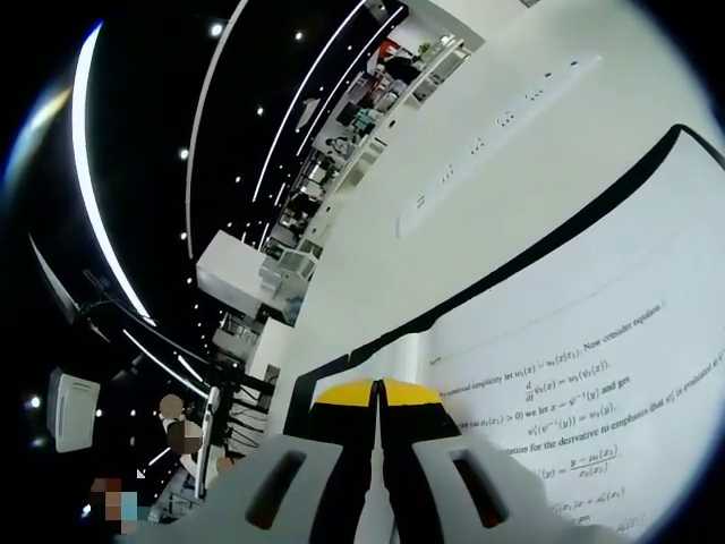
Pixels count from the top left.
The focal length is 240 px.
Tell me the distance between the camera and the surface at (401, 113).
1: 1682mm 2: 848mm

1

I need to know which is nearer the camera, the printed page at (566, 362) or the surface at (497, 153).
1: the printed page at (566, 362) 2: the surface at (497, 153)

1

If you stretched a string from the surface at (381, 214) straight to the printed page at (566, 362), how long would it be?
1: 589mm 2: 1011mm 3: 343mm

3

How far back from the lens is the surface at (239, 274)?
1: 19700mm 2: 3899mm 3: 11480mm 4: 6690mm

2

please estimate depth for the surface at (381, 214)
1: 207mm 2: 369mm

2

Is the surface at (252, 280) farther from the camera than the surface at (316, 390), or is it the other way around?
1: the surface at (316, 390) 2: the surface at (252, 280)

2

